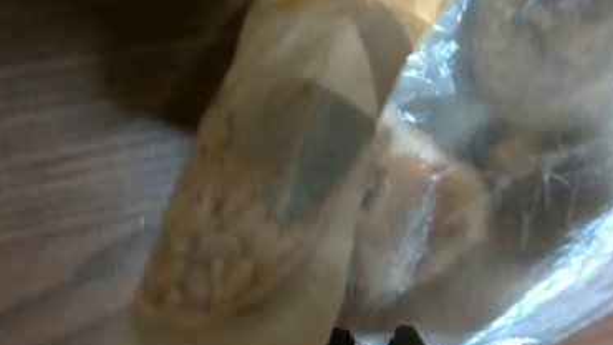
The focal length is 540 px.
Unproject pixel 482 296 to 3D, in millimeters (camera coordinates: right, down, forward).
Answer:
(44, 31, 130)

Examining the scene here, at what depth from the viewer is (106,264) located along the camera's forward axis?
0.402ft

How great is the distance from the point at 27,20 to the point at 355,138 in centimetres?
5.5

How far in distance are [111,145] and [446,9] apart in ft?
0.218

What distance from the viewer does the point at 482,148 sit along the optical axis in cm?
11.5

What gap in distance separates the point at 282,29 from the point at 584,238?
9.5 cm

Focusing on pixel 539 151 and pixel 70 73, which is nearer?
pixel 70 73

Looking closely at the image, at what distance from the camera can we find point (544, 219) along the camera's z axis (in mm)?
126

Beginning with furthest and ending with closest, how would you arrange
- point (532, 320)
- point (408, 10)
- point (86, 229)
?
point (532, 320) > point (86, 229) > point (408, 10)

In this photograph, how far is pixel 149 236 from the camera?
120 mm

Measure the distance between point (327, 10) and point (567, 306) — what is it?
0.115 meters

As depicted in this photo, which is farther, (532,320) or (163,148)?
(532,320)

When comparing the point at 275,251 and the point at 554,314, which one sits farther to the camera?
the point at 554,314

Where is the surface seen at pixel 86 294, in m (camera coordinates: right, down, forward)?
(-0.049, 0.028, 0.127)

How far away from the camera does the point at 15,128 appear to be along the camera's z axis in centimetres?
9.9

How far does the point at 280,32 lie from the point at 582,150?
0.247 feet

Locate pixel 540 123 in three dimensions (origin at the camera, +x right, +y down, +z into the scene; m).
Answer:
(0.051, -0.011, 0.113)

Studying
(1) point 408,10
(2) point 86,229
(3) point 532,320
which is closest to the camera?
(1) point 408,10

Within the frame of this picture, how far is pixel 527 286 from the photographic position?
135 mm

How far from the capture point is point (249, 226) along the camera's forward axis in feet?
0.334

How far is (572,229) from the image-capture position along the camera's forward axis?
0.130m

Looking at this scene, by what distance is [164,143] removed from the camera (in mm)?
106
